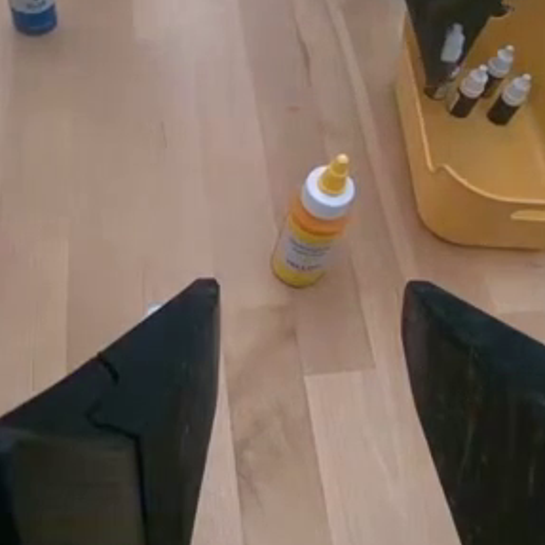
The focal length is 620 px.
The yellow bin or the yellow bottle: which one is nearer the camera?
The yellow bottle.
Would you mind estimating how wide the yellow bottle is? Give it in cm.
About 3.1 centimeters.
